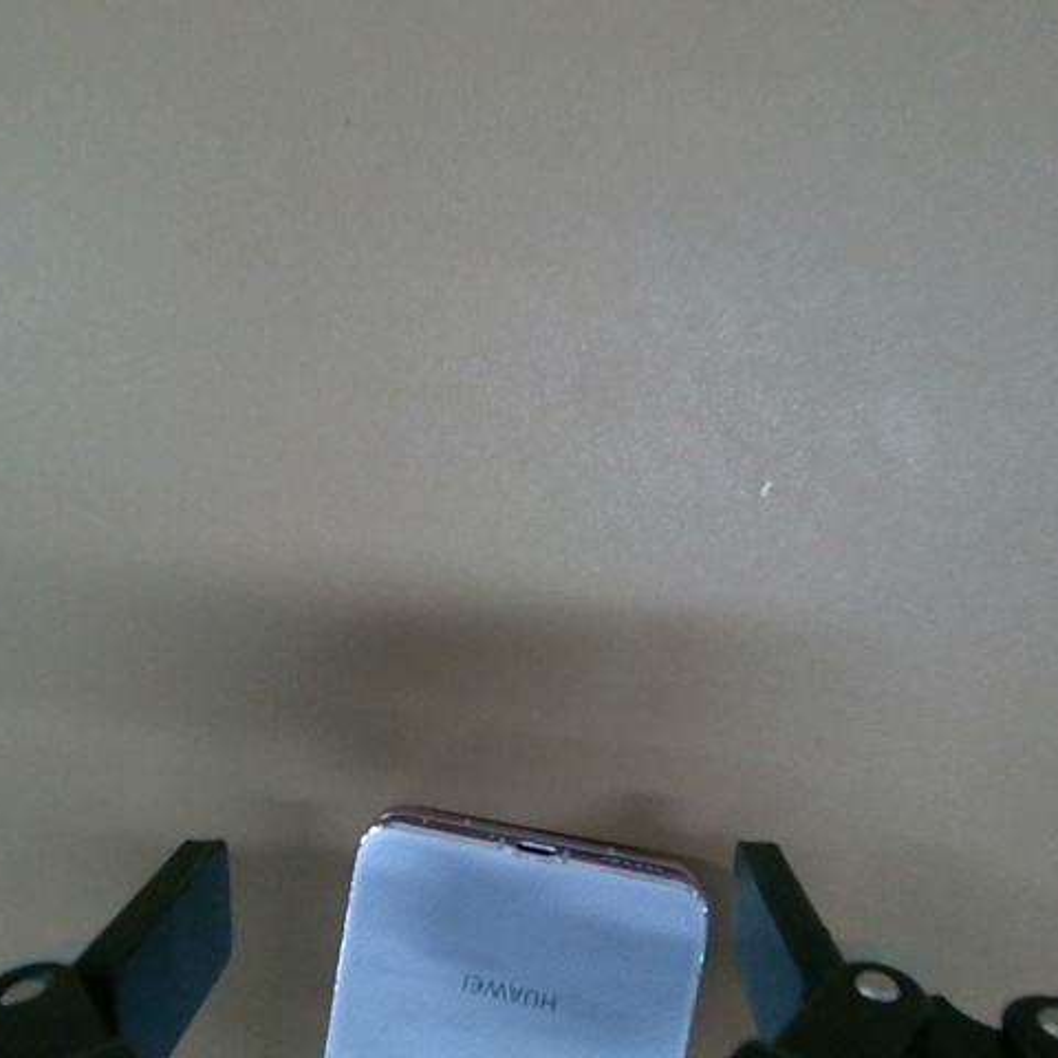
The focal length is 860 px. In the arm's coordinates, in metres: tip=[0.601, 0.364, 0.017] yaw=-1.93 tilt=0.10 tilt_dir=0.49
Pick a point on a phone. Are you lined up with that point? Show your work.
Phone: at (497, 937)
Spot straight below the gripper: (489, 842)
Error right in the image ≈ 0.002 m
Error up in the image ≈ -0.019 m
Image right, in the arm's axes = (cos(yaw), sin(yaw)) = (cos(-1.93), sin(-1.93)) = (-0.352, -0.936)
Image up, in the arm's axes = (-sin(yaw), cos(yaw)) = (0.936, -0.352)
Move = error right · image right + error up · image up = 0.002 · (-0.352, -0.936) + (-0.019) · (0.936, -0.352) = (-0.018, 0.005) m
Target = tip + move = (0.601, 0.364) + (-0.018, 0.005) = (0.583, 0.369) m
Length of the move = √((-0.018)² + 0.005²) = 0.019 m
Lined up (within 0.02 m)? 0.019 < 0.02, so yes
